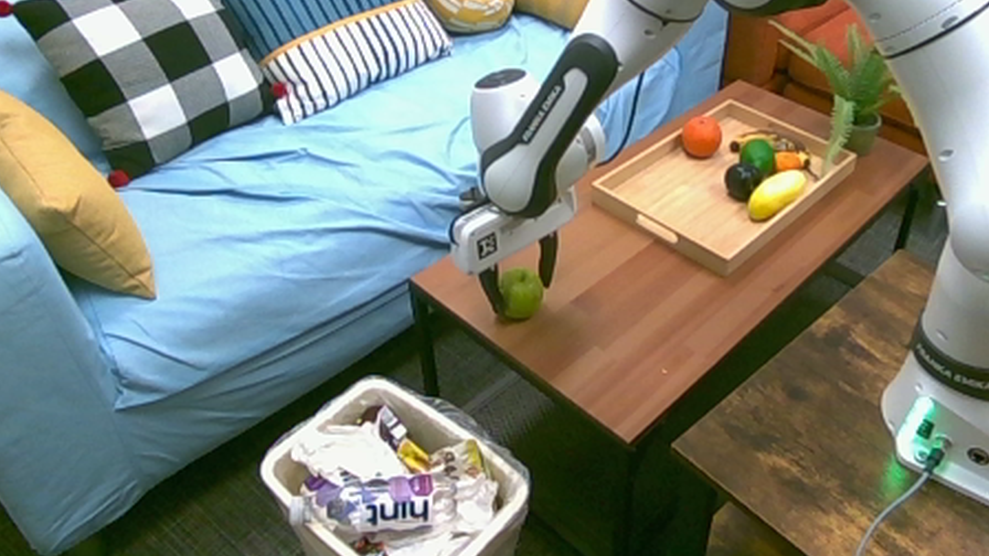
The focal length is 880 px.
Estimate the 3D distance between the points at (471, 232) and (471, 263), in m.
0.04
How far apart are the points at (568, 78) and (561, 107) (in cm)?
3.3
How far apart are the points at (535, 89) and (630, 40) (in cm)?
21.4
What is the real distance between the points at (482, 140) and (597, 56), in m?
0.26
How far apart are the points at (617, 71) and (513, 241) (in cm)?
36.5
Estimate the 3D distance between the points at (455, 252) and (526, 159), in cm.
23.5
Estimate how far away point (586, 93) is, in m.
0.93
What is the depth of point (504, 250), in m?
1.19
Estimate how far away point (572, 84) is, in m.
0.93
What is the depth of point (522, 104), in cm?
108.7
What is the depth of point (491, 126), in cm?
109.8
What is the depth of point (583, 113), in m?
0.94
